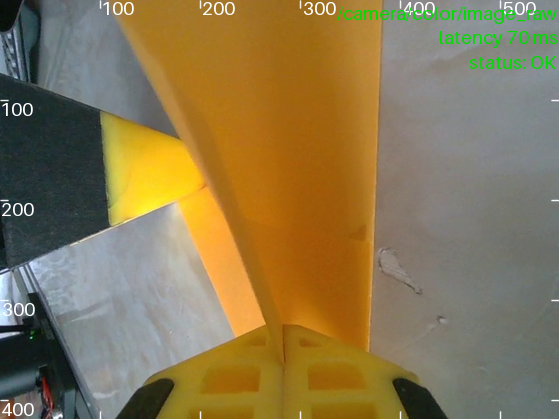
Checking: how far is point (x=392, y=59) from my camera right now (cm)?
Maybe 8 centimeters.

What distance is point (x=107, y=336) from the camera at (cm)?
Roughly 24 centimeters.

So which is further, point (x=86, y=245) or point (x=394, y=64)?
It would be point (x=86, y=245).

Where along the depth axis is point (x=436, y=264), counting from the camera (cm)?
The depth is 7 centimeters.

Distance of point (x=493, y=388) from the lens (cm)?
7 centimeters or so.

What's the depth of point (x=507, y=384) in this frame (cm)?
Close to 6 centimeters.

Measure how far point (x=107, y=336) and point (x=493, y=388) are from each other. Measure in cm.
They're about 24 centimeters apart.

